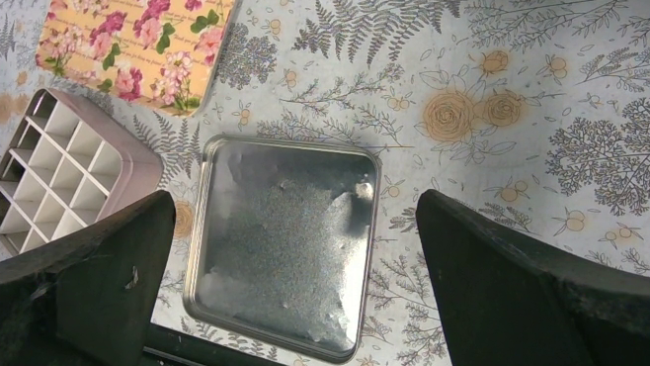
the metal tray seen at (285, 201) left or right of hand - Left
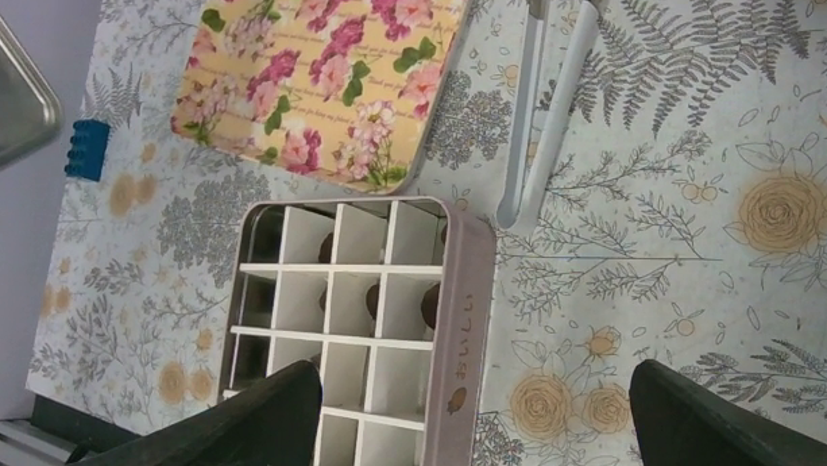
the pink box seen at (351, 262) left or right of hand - Left
